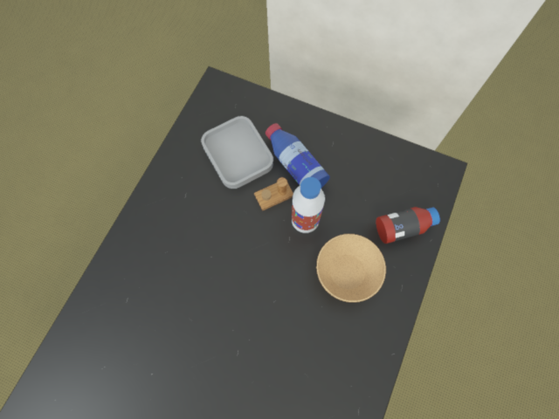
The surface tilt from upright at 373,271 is 39 degrees.
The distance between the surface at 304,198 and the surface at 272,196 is 15 centimetres.
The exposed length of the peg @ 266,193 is 1 centimetre.
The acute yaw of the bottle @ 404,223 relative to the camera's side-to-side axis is 15 degrees.
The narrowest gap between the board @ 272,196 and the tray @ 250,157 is 3 centimetres.
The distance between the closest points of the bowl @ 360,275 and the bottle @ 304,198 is 4 centimetres.
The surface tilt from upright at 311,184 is 90 degrees.
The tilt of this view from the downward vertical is 19 degrees.
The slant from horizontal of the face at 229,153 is 0 degrees.
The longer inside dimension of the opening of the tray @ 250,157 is 11 centimetres.
